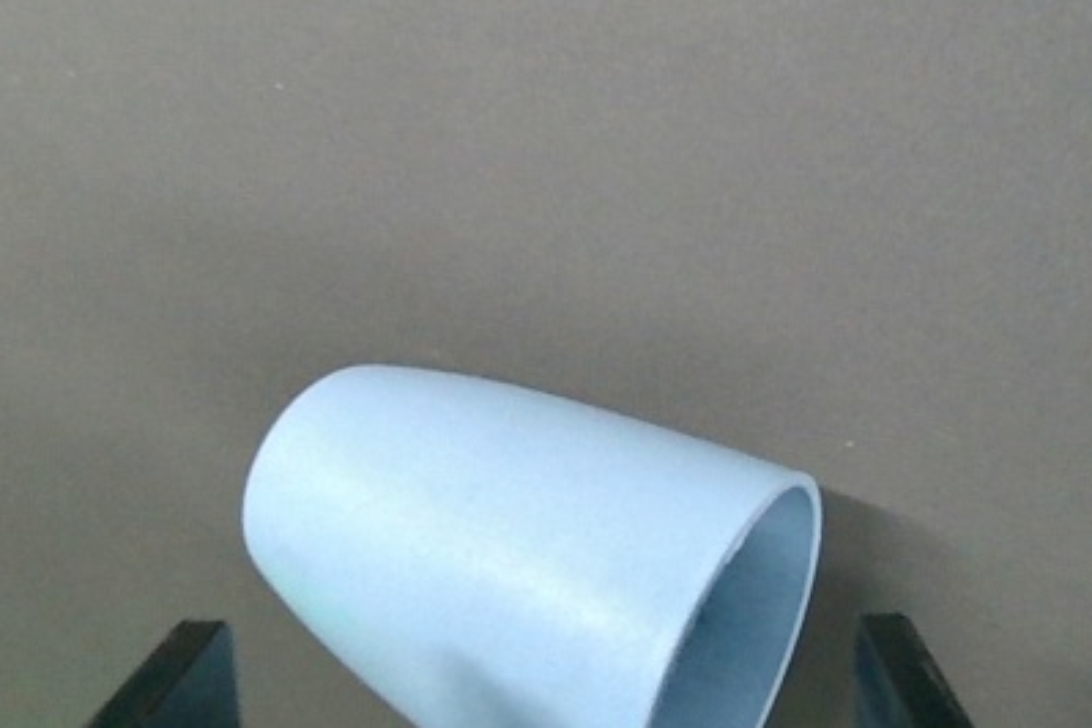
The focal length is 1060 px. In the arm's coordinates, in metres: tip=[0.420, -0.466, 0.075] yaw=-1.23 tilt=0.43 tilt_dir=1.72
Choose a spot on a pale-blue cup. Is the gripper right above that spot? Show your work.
Pale-blue cup: at (562, 581)
Spot straight below the gripper: (549, 686)
Offset right in the picture ≈ 0.002 m
Offset up in the picture ≈ 0.016 m
Picture right, in the arm's axes = (cos(yaw), sin(yaw)) = (cos(-1.23), sin(-1.23)) = (0.334, -0.942)
Picture up, in the arm's axes = (-sin(yaw), cos(yaw)) = (0.942, 0.334)
Move = offset right × picture right + offset up × picture up = 0.002 × (0.334, -0.942) + 0.016 × (0.942, 0.334) = (0.016, 0.003) m
New position = tip + move = (0.420, -0.466) + (0.016, 0.003) = (0.436, -0.463) m
Distance to move = √(0.016² + 0.003²) = 0.016 m
Lined up (within 0.02 m)? 0.016 < 0.02, so yes
